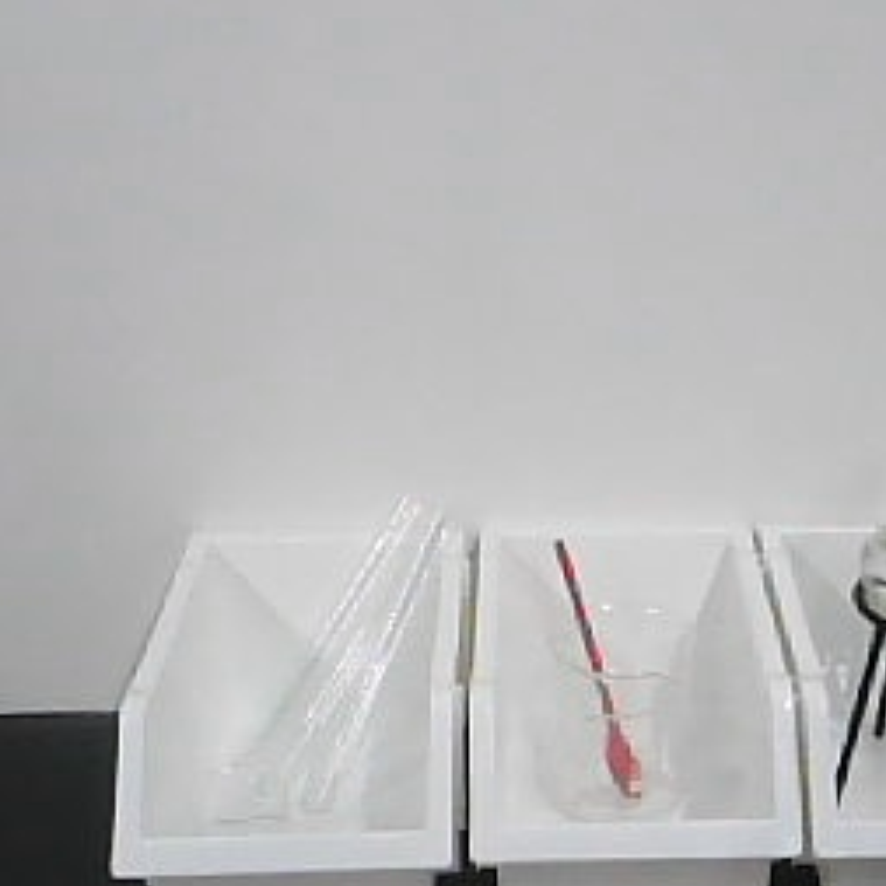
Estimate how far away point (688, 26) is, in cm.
87.1
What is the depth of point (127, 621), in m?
0.990
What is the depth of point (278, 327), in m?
0.924
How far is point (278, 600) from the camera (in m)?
0.973
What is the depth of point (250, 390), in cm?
93.7
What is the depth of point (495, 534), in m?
0.974
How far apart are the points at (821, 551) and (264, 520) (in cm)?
31.5
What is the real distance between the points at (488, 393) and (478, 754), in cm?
22.8
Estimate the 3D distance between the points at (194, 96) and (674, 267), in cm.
26.2
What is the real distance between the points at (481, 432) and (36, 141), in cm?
27.5
